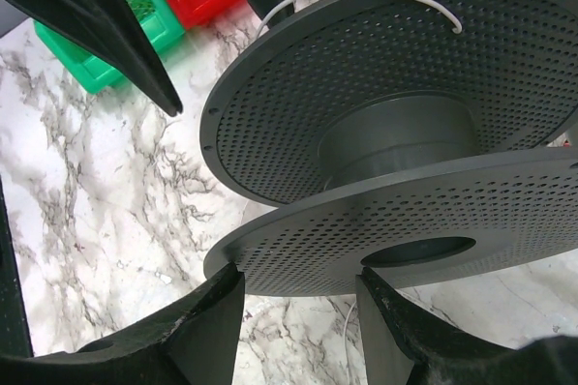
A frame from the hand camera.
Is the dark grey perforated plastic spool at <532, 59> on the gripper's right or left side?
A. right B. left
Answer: A. right
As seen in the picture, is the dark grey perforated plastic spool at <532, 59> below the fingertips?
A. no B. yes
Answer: A. no
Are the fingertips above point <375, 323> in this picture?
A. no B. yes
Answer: B. yes
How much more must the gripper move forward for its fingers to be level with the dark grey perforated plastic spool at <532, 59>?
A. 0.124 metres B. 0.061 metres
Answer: B. 0.061 metres
